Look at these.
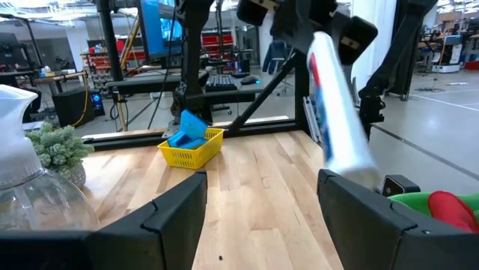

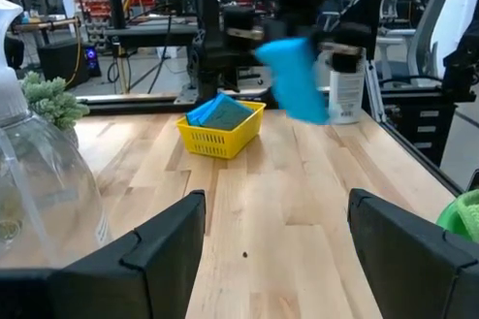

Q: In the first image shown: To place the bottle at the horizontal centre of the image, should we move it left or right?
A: right
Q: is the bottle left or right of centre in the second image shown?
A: left
